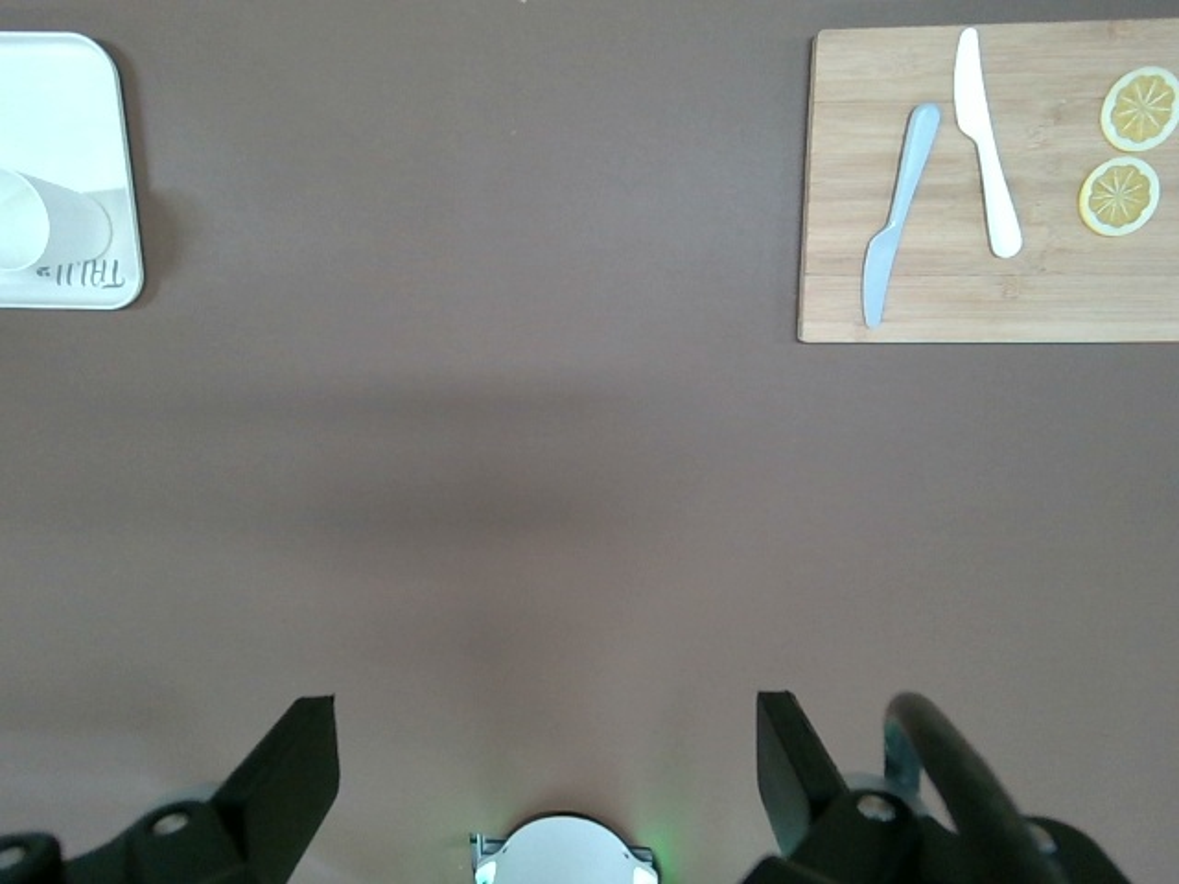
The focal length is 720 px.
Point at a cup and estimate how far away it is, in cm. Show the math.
Location: (50, 225)
Edges: (56, 185), (56, 264)
Span in the image = 264 − 185 = 79 px
Real span ≈ 6.2 cm
Distance = focal length × real span / span in the image = 720 × 6.2 / 79 = 56.5 cm
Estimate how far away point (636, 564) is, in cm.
65.8
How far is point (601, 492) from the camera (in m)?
0.645
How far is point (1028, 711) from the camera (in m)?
0.669
